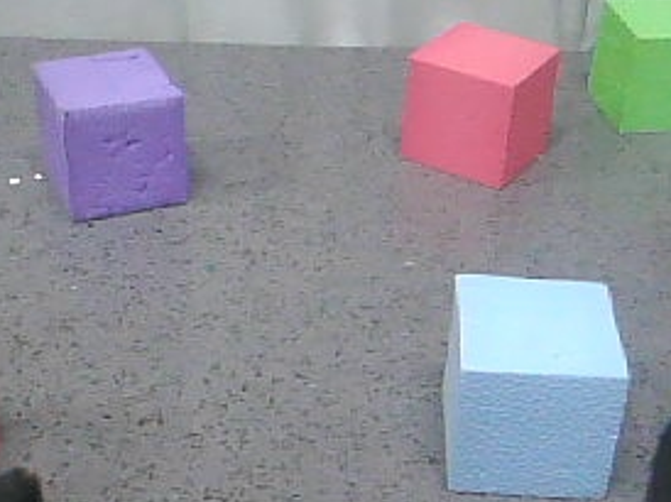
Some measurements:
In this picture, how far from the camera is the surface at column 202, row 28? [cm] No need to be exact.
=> roughly 78 cm
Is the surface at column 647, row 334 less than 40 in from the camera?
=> yep
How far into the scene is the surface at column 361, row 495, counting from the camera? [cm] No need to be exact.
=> roughly 44 cm
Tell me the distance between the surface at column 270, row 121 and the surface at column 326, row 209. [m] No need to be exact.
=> roughly 0.10 m
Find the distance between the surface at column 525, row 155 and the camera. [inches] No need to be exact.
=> roughly 25 in
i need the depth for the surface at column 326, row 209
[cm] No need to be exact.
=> roughly 61 cm
